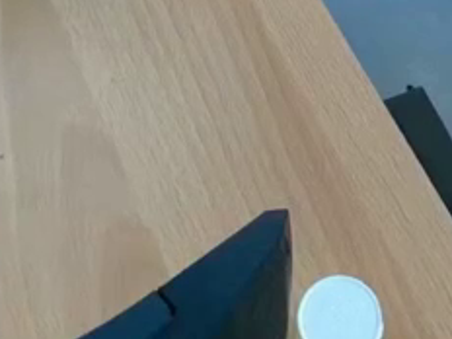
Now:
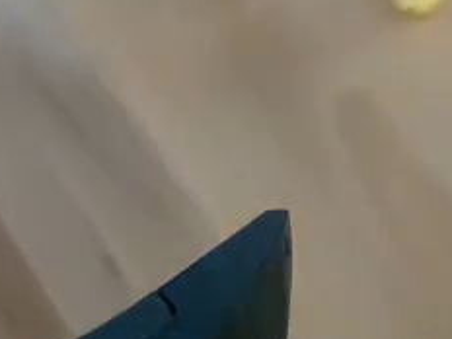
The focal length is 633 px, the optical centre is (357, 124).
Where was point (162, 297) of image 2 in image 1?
on the gripper
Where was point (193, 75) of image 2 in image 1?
out of view
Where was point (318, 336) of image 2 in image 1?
out of view
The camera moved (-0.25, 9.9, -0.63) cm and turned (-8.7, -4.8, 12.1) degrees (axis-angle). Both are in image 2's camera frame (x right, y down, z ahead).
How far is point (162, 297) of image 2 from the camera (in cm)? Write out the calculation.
Match in image 1: it moves with the camera, so can't triangulate
Estimated depth: about 7.2 cm
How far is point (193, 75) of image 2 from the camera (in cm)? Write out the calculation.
Match in image 1: out of view, so can't triangulate
Estimated depth: about 25.8 cm
